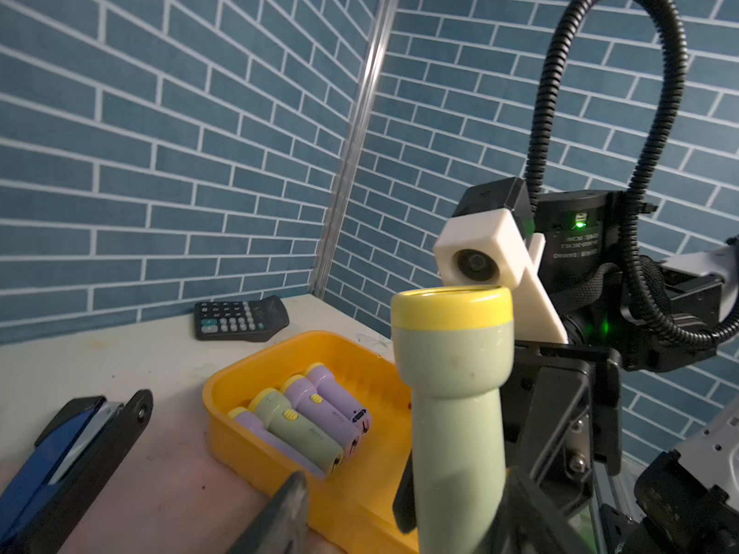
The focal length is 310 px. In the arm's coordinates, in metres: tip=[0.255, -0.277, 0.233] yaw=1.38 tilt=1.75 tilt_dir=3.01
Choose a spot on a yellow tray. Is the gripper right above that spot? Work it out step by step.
Yellow tray: at (242, 379)
Going straight down, the gripper lands at: (406, 472)
Error right in the picture ≈ -0.144 m
Error up in the picture ≈ 0.248 m
Picture right, in the arm's axes = (cos(yaw), sin(yaw)) = (cos(1.38), sin(1.38)) = (0.190, 0.982)
Picture up, in the arm's axes = (-sin(yaw), cos(yaw)) = (-0.982, 0.190)
Move = error right × picture right + error up × picture up = -0.144 × (0.190, 0.982) + 0.248 × (-0.982, 0.190) = (-0.271, -0.094) m
Goal = tip + move = (0.255, -0.277) + (-0.271, -0.094) = (-0.016, -0.371) m
Distance to move = √((-0.271)² + (-0.094)²) = 0.287 m
Lined up (within 0.02 m)? 0.287 ≥ 0.02, so no
